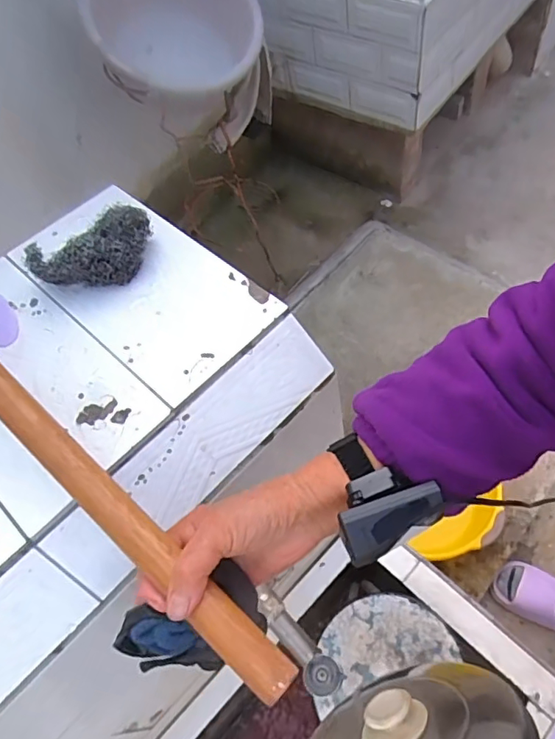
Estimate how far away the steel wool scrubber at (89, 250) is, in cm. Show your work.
Edges: (30, 273), (149, 218)
Actual size ≈ 12.3 cm
Size in pixels = √((149 - 30)² + (273 - 218)²) = 131 px
Focal length ≈ 530 px
Depth = focal length · actual size / size in pixels = 530 · 12.3 / 131 = 49.8 cm
